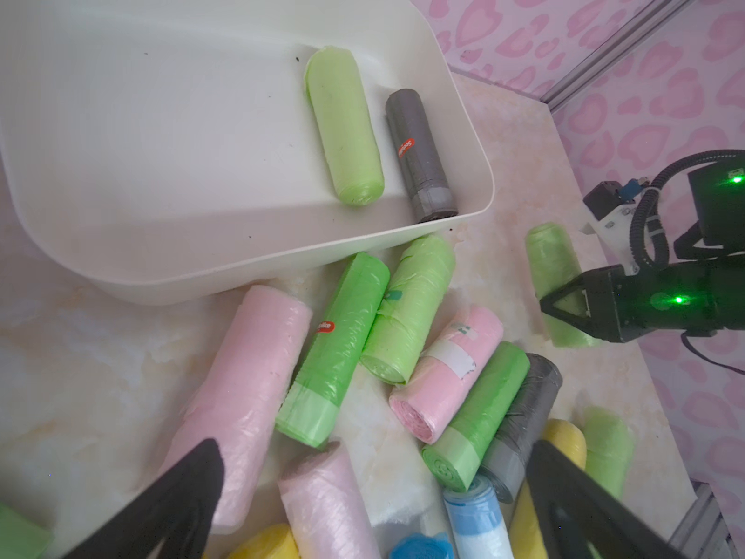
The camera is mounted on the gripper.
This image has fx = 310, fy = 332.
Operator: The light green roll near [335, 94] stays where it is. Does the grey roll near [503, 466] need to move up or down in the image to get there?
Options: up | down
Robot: up
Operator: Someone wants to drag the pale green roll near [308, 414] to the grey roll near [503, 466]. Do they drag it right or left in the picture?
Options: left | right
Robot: right
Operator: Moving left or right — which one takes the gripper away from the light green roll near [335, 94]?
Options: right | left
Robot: right
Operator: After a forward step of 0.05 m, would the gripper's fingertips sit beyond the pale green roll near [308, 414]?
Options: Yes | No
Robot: No
